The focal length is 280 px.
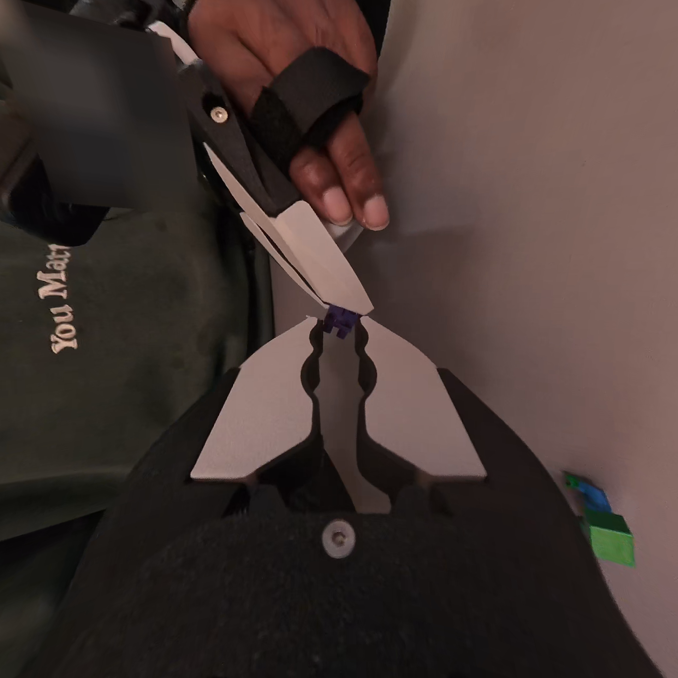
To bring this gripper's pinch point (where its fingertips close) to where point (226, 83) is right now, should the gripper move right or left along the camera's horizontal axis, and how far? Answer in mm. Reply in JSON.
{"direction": "left", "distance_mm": 42}

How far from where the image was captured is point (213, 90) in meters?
0.095

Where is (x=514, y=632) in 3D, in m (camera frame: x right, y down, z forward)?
(0.025, 0.041, 0.040)

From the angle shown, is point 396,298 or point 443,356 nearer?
point 443,356

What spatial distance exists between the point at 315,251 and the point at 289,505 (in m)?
0.251

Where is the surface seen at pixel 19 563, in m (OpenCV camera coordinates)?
(-0.249, 0.175, 0.222)

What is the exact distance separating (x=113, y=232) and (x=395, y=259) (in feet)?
0.770

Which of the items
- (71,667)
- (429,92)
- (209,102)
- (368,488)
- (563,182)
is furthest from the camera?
(368,488)

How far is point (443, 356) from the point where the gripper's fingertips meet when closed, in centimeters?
7.2

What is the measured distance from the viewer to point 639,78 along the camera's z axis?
0.108 metres

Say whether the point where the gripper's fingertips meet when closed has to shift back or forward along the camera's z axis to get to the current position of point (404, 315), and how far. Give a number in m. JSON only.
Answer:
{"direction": "forward", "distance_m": 0.046}

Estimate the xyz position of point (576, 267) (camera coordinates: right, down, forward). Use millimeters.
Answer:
(105, -32, 126)

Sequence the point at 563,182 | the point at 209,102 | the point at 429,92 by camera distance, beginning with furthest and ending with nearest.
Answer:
the point at 429,92 → the point at 563,182 → the point at 209,102

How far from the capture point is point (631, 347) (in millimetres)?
116

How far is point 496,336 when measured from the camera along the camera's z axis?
5.96 inches

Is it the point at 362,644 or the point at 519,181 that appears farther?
the point at 519,181

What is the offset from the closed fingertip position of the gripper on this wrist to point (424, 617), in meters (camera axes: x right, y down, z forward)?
(0.012, 0.049, -0.103)

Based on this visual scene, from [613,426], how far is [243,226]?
0.311 meters

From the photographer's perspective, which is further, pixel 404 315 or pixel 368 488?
pixel 368 488

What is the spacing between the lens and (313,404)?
81 mm

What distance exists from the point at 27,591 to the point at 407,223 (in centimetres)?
39.0

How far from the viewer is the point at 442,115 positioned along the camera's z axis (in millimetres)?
162

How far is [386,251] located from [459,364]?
8.9cm

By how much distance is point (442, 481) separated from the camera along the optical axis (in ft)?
0.206

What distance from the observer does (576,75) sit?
4.75 inches

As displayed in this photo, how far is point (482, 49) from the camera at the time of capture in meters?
0.145

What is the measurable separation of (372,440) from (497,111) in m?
0.172
